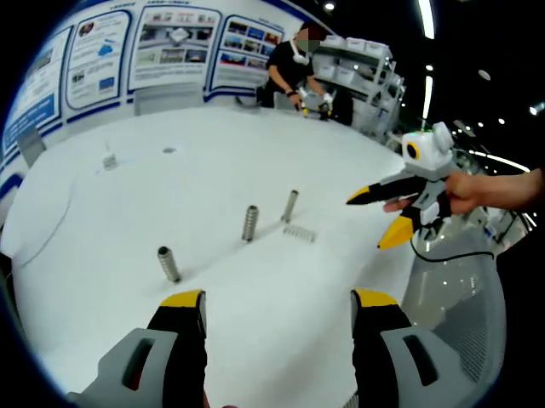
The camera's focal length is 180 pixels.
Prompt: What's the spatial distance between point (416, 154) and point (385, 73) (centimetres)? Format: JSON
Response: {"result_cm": 303.7}

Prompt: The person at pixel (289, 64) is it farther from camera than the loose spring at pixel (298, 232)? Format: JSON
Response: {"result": true}

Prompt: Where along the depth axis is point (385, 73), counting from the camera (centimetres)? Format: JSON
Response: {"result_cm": 183.8}

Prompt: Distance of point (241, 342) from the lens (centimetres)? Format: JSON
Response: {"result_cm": 14.3}

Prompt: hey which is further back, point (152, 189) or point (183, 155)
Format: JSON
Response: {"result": "point (183, 155)"}

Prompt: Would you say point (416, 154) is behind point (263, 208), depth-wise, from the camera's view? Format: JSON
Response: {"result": false}

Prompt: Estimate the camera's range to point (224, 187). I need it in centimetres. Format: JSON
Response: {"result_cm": 33.2}

